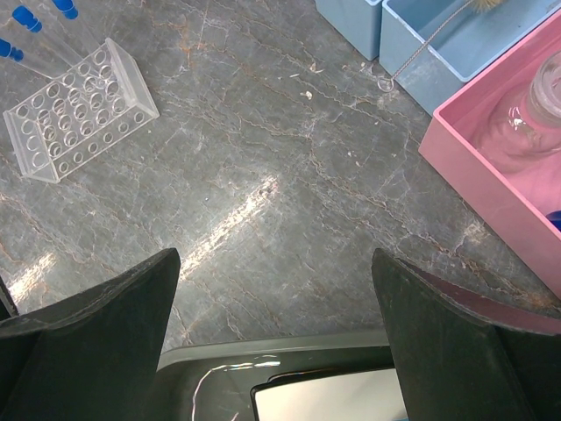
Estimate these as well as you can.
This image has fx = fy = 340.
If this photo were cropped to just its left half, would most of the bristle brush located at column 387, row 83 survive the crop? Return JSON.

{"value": "no"}

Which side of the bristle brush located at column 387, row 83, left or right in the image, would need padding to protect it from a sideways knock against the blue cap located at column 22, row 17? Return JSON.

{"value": "left"}

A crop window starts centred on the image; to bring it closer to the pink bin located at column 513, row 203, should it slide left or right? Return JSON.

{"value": "right"}

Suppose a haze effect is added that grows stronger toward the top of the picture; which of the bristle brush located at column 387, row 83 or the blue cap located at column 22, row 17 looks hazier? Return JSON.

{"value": "the blue cap"}

